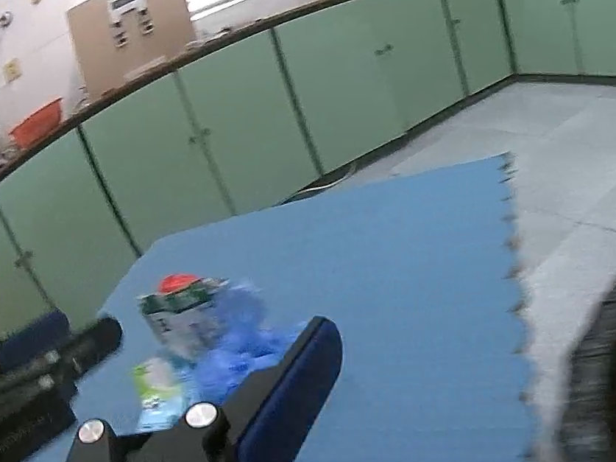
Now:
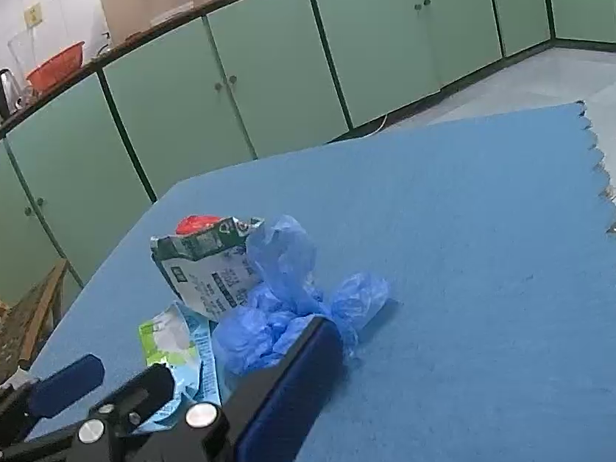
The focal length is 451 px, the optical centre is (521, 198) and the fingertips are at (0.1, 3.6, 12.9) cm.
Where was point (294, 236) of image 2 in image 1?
[249, 295]
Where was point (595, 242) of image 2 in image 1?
[495, 287]
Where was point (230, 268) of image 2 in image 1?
[205, 319]
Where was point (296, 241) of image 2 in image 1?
[251, 298]
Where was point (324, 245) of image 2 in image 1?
[275, 300]
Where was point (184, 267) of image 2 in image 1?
[168, 319]
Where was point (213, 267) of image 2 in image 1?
[191, 319]
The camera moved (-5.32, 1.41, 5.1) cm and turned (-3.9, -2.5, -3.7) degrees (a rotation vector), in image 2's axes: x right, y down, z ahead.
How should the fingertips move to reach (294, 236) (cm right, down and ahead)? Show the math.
Match in image 1: (249, 295)
Lens distortion: too large to triangulate
Estimated depth ≈ 20.4 cm
Right of the camera ≈ -11.3 cm
Down from the camera ≈ 1.9 cm
Offset = (right, down, depth) - fingertips = (-11.3, 1.9, 20.4) - (0.1, 3.6, 12.9) = (-11.4, -1.7, 7.5) cm
If I closed now, would that point be between the fingertips? no
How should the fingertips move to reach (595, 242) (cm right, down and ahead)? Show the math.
Match in image 1: (495, 287)
Lens distortion: small
Corrected for the turn = (495, 287) rotated by (3.9, 2.5, 3.7) degrees = (510, 254)
Parallax in x = 510 - 595 = -85 px
Pixels from centre = 510 - 521 = -11 px
Depth = (focal length × move right - pixels from centre × move ahead) / parallax = (451 × (-5.32) - (-11) × 5.1) / (-85) = (-2399.32 - (-56.1)) / (-85) = -2343.22 / (-85) = 27.6 cm
Right of the camera = (x - centre x) × depth / focal length = (595 - 521) × 27.6 / 451 = 4.5 cm
Down from the camera = (y - centre y) × depth / focal length = (242 - 198) × 27.6 / 451 = 2.7 cm
Offset = (right, down, depth) - fingertips = (4.5, 2.7, 27.6) - (0.1, 3.6, 12.9) = (4.4, -0.9, 14.7) cm
If I closed now, would that point be between the fingertips? no
